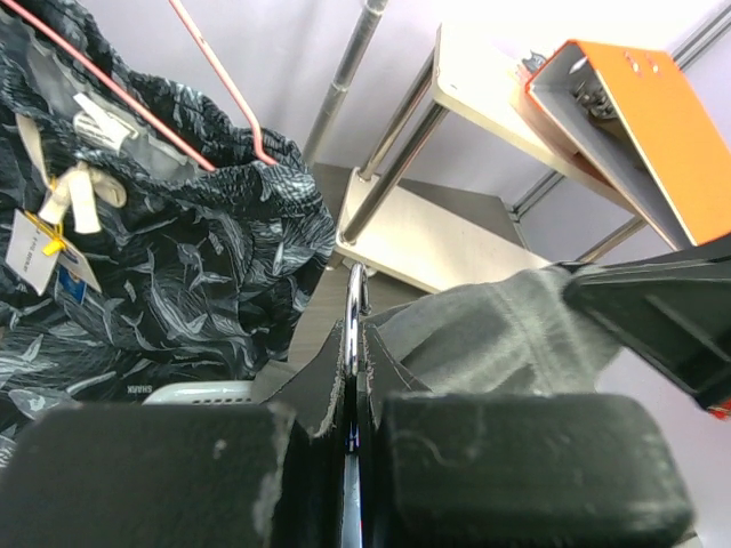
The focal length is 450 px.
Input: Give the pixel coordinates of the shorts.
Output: column 503, row 343
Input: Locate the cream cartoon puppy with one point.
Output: I can't tell, because I don't see any cream cartoon puppy.
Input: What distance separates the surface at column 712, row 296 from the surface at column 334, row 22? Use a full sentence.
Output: distance from the surface at column 712, row 296 to the surface at column 334, row 22 is roughly 623 mm
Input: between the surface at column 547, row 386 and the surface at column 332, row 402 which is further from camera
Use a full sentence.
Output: Given the surface at column 547, row 386 and the surface at column 332, row 402, the farther one from the lens is the surface at column 547, row 386.
